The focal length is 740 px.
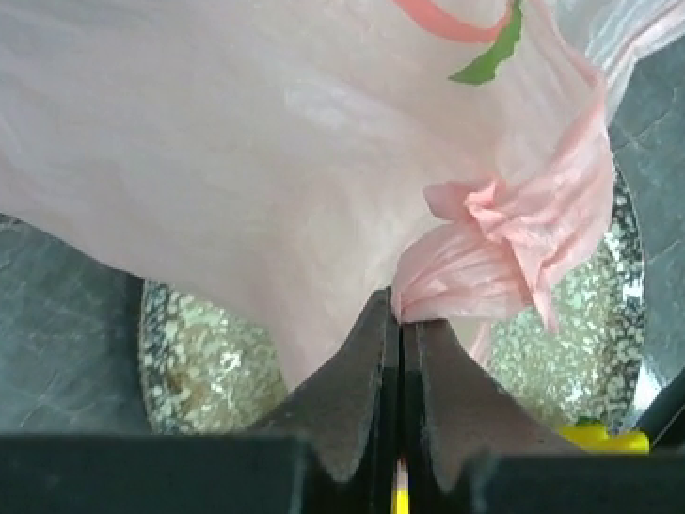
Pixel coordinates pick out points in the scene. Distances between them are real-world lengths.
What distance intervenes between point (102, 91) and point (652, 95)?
0.32 meters

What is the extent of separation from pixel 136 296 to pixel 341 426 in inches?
10.00

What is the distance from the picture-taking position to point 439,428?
82 mm

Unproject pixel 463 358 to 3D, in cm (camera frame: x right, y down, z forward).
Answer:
(1.8, 1.5, 10.7)

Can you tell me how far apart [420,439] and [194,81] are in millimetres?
230

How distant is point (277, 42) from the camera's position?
274 mm

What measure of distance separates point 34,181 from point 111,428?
0.11m

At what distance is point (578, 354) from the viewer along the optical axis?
405 millimetres

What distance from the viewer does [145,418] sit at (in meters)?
0.33

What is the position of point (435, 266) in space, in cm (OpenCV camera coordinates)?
(1.7, 0.2, 13.3)

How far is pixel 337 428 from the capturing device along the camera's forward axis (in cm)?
8.2

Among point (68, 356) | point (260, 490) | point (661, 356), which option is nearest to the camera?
point (260, 490)

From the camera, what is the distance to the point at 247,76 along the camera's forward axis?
0.911 feet

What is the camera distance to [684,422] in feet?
1.52

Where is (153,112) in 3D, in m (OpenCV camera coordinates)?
(-0.072, -0.055, 0.285)

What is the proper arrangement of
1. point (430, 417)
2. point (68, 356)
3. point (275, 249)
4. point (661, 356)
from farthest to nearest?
point (661, 356)
point (68, 356)
point (275, 249)
point (430, 417)

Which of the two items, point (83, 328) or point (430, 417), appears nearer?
point (430, 417)

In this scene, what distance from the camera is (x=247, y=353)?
33.2 centimetres

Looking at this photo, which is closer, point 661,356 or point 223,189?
point 223,189

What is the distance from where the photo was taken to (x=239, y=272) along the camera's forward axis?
283mm

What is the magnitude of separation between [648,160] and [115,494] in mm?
449

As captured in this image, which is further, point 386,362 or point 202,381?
point 202,381

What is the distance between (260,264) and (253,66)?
7.4 cm
